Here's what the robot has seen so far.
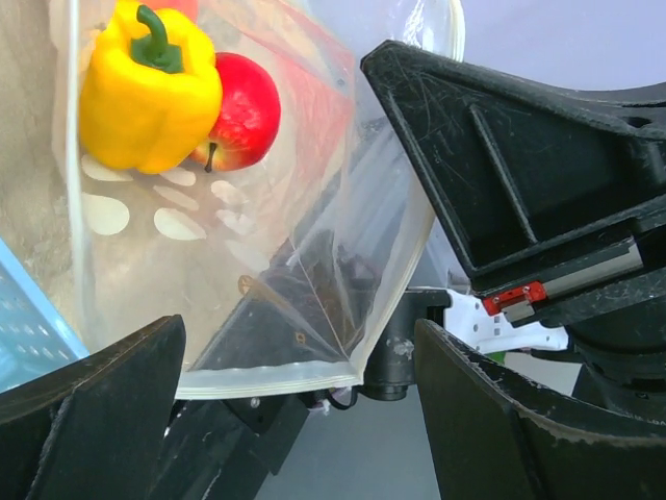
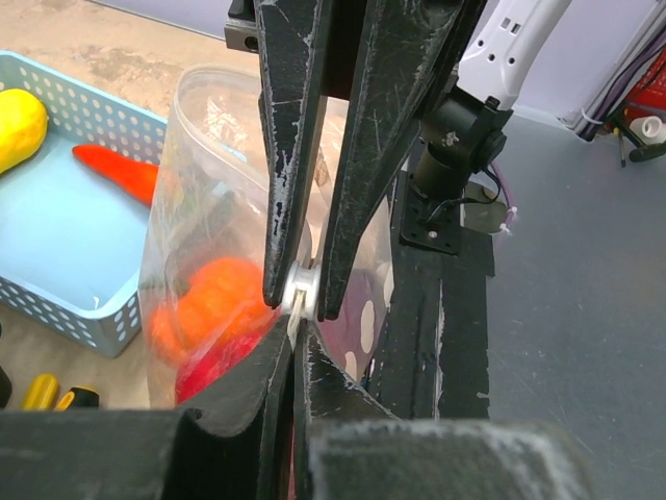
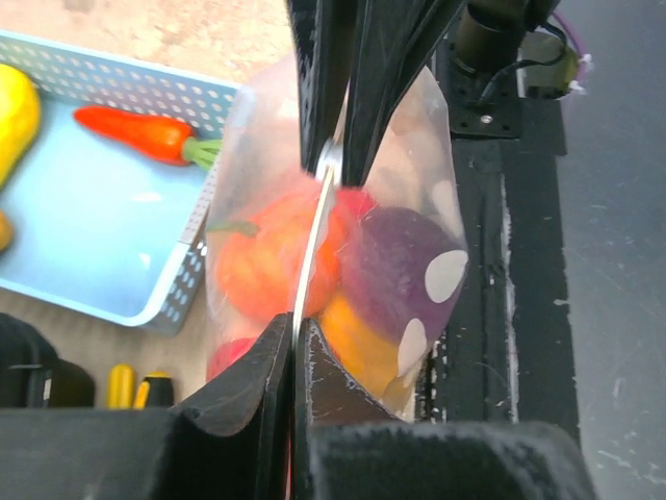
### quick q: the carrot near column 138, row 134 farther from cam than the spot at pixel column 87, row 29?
no

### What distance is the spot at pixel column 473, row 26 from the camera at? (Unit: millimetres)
413 millimeters, roughly.

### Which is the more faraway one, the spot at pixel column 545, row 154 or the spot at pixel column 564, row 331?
That would be the spot at pixel column 545, row 154.

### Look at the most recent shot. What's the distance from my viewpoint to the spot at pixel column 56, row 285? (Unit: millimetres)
About 382 millimeters.

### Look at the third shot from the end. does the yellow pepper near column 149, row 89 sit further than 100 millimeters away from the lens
yes

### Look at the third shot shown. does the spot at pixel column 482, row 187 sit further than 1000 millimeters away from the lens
no

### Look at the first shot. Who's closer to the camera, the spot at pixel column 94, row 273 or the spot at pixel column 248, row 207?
The spot at pixel column 94, row 273 is closer to the camera.

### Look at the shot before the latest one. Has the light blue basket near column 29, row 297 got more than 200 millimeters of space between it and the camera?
yes

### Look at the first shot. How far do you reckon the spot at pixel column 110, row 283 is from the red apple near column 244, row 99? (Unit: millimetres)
About 148 millimeters.

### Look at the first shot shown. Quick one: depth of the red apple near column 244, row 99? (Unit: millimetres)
I'd say 278 millimeters.

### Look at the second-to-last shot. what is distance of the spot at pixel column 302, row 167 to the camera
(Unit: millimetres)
It's about 108 millimeters away.

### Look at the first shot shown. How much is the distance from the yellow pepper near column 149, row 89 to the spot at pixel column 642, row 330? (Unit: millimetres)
Approximately 230 millimeters.

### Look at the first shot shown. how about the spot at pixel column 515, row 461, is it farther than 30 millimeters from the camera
yes

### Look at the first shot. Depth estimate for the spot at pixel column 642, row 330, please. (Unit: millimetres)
158 millimeters or so.

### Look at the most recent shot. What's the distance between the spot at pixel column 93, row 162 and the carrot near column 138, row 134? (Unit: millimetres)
~62 millimeters

